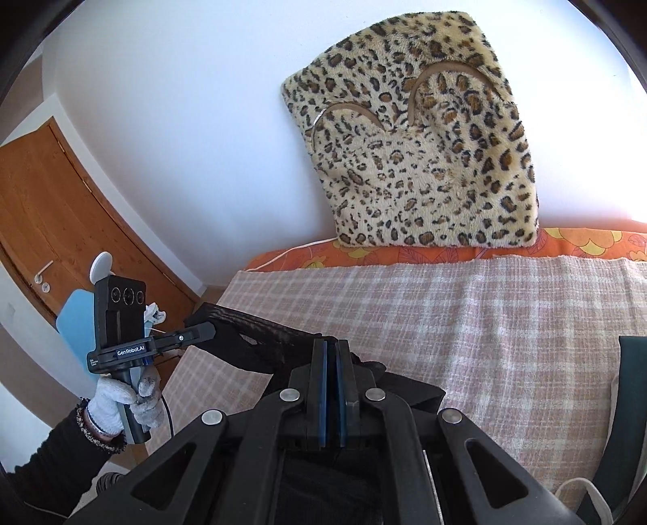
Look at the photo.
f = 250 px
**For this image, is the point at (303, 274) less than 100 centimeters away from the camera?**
yes

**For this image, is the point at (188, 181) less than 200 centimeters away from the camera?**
yes

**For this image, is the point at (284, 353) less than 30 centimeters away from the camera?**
yes

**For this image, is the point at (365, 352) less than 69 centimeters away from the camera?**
yes

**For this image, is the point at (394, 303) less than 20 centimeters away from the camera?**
no

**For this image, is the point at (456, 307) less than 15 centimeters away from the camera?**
no

